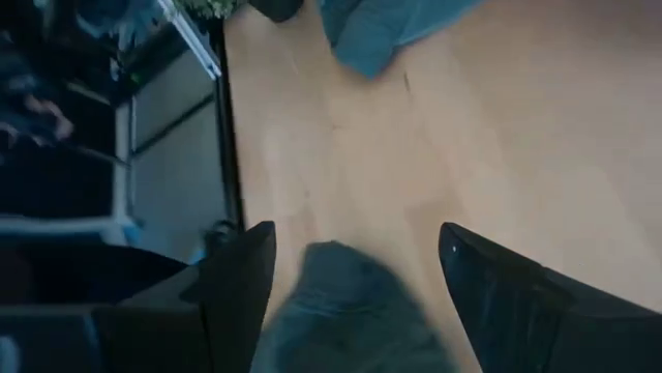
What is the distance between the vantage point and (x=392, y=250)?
0.30 meters

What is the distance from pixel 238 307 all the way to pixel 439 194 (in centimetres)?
24.5

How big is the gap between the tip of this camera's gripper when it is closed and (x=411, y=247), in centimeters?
19.1

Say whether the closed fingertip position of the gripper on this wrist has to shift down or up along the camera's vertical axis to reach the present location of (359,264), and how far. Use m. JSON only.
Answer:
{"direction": "down", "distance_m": 0.051}

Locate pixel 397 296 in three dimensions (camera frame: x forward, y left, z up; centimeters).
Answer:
(27.8, -5.7, -9.2)

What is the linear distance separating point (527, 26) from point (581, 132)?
106mm

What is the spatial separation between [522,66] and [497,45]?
0.03m

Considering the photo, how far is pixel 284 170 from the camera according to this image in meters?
0.39

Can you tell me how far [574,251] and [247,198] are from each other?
1.068 ft

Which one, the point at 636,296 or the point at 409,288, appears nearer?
the point at 636,296

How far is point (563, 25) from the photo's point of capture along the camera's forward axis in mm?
268

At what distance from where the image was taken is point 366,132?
34.3cm

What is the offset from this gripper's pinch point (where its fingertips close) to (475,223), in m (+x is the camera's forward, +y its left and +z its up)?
(0.156, -0.105, -0.011)

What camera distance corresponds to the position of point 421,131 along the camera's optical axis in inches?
12.23

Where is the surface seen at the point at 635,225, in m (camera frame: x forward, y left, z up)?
(0.214, -0.198, -0.025)

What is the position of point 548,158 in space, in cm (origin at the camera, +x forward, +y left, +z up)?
(25.0, -16.5, 2.1)

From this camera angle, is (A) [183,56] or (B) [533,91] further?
(A) [183,56]

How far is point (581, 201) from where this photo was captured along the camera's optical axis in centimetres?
23.2

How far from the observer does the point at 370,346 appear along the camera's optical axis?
0.28 metres

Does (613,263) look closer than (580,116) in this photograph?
Yes

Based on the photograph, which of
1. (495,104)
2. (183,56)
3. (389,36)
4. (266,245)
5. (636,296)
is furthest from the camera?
(183,56)

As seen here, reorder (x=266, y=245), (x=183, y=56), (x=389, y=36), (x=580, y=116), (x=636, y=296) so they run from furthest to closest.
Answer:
1. (x=183, y=56)
2. (x=389, y=36)
3. (x=580, y=116)
4. (x=636, y=296)
5. (x=266, y=245)

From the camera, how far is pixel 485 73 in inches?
11.51

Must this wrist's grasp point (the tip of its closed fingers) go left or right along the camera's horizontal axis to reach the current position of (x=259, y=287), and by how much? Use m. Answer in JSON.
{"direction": "left", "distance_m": 0.028}

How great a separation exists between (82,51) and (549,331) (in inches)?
30.52

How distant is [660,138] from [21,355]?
31.5cm

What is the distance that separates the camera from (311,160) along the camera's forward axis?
37.1 centimetres
